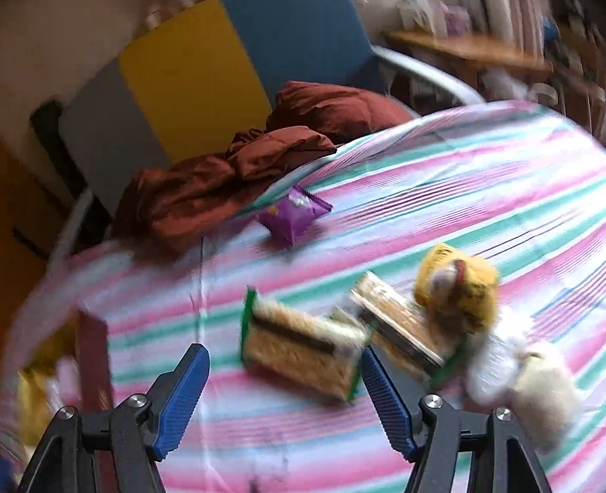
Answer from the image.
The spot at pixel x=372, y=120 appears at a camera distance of 0.455 metres.
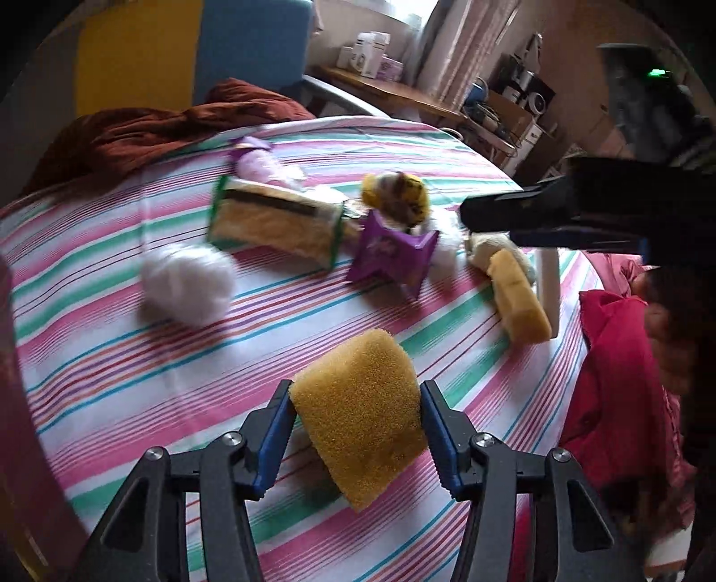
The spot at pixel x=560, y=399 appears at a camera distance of 0.200 metres.
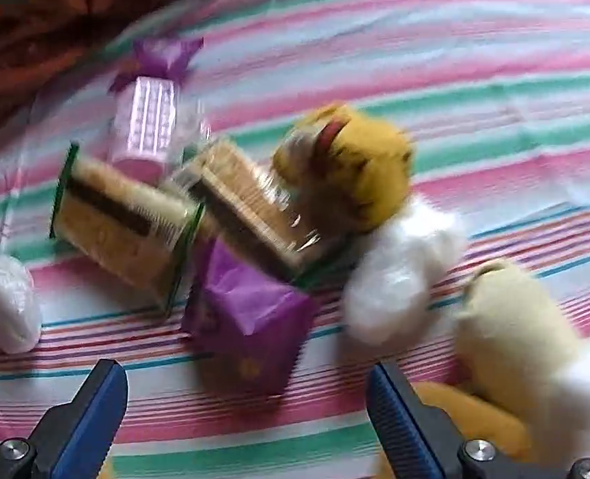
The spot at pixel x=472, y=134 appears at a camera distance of 0.242 metres.
